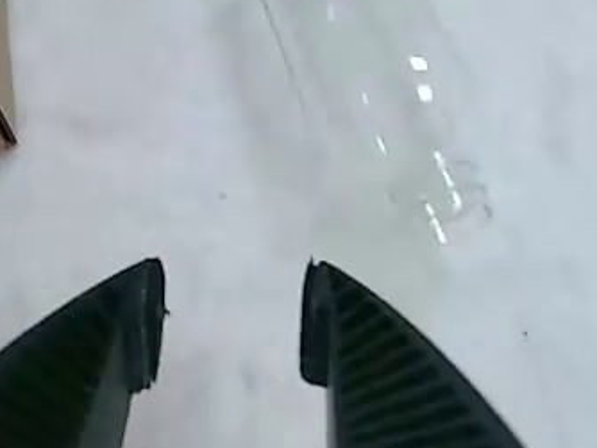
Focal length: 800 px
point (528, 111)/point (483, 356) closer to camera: Point (483, 356).
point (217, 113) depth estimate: 227 mm.
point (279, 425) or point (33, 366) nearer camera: Point (33, 366).
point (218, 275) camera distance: 204 mm.
